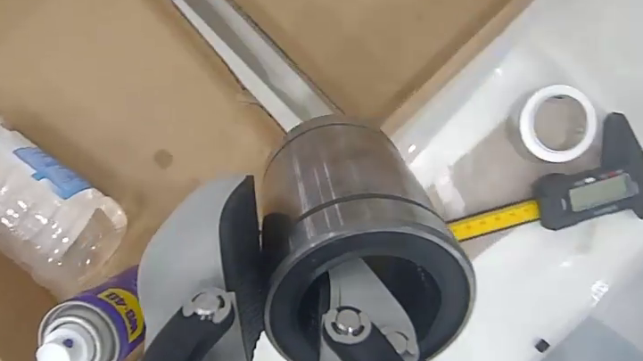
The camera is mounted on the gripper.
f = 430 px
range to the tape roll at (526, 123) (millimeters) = 268
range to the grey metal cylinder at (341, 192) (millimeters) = 117
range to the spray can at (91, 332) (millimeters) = 208
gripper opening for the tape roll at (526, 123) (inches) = 2
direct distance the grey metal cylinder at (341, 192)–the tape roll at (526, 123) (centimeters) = 21
